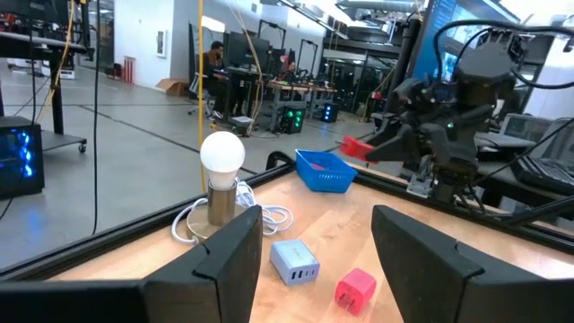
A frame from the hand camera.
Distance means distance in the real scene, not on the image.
Any idea how far the point at (408,187) is from the point at (221,72)? 3.72 meters
Please tell me whether the point at (408,187) or the point at (126,165) is farther from the camera. the point at (126,165)
Which is nearer to the camera, would you say: the point at (221,72) or the point at (83,73)? the point at (221,72)
quick check: the point at (446,143) or the point at (227,64) closer to cam? the point at (446,143)
Along the viewing direction, how far away is the point at (549,64)? 3.81 meters
Estimate the true distance between the point at (227,64) and the point at (549,64). 4.27 meters
